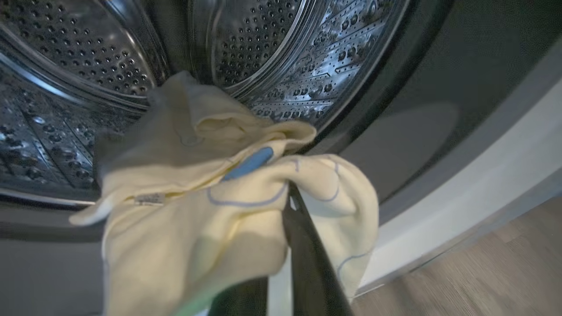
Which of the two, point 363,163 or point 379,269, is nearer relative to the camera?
point 363,163

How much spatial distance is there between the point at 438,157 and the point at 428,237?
3.91 inches

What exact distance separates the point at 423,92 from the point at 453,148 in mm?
36

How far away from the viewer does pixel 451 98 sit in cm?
10.4

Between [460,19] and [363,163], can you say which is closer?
[460,19]

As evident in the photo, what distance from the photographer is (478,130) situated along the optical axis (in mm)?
93

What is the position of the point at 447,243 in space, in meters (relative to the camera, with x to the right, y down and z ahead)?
(0.134, 0.072, 0.168)

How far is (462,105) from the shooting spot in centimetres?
10.0

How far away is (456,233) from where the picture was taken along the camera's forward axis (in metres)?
0.162

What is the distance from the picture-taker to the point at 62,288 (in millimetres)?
112

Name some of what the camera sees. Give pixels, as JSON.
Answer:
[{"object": "clothes", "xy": [189, 220]}]

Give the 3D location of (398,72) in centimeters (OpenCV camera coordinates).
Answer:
(7.7, -5.3, 14.0)

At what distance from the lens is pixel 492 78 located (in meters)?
0.088

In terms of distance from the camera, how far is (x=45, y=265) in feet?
0.370

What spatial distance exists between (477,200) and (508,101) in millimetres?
96

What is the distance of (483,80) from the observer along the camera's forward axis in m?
0.092
